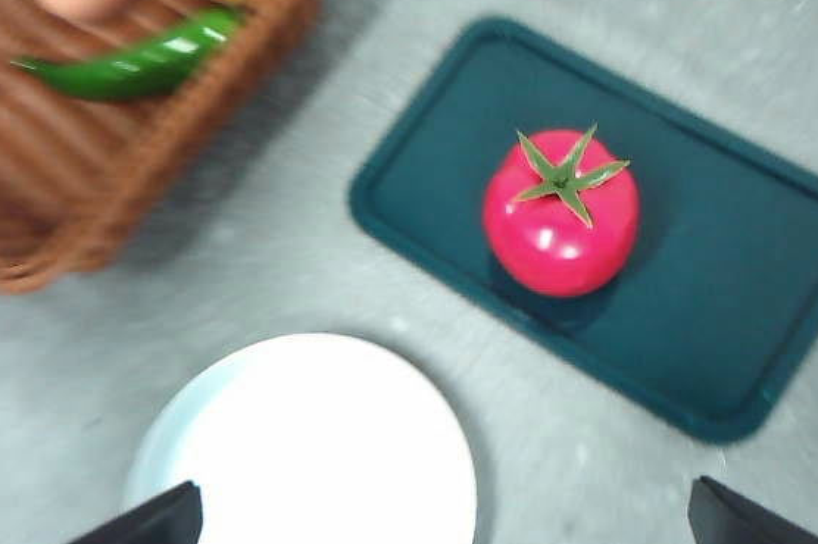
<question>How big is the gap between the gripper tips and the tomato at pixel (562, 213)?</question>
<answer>About 21.8 cm straight-line.</answer>
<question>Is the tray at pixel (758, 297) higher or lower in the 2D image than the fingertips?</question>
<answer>In the 2D image, the tray at pixel (758, 297) appears higher than the fingertips.</answer>
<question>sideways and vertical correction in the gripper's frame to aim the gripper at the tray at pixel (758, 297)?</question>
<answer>You'd move 16.9 cm right and 3.7 cm down.</answer>
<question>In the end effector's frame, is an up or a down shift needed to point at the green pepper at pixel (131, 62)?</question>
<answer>Shift up.</answer>
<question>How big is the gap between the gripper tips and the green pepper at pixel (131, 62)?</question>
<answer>About 38.4 cm straight-line.</answer>
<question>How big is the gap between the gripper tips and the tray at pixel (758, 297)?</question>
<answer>About 29.6 cm straight-line.</answer>
